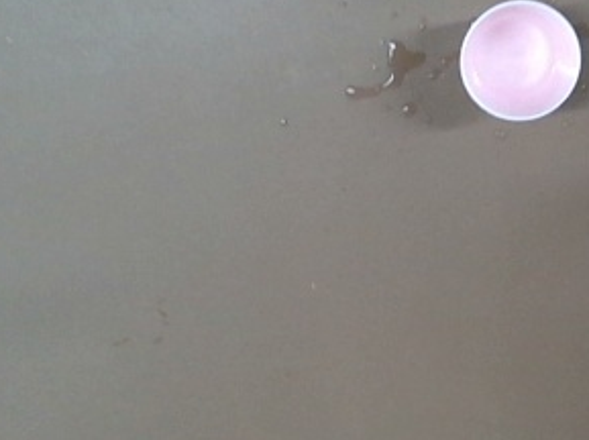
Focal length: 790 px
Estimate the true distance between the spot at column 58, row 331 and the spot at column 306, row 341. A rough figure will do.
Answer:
approx. 21 cm
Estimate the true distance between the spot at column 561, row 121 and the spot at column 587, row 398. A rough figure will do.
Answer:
approx. 23 cm
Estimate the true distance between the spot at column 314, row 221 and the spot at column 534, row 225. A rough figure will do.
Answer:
approx. 17 cm
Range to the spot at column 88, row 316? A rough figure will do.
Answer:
approx. 69 cm
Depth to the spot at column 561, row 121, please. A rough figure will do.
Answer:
approx. 57 cm
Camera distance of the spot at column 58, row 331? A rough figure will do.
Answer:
approx. 70 cm
